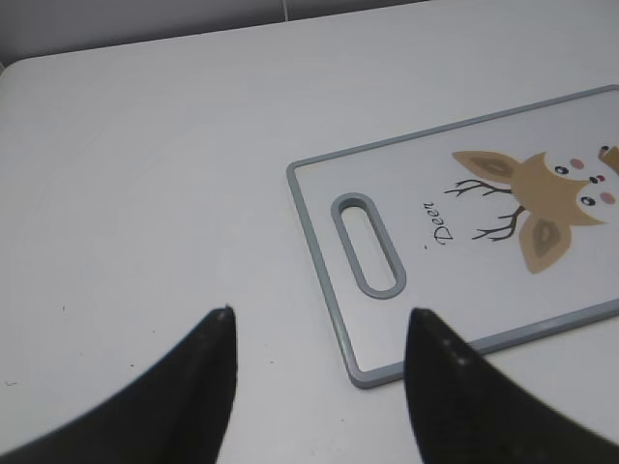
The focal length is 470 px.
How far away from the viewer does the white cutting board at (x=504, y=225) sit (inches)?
I'd say 16.0 inches.
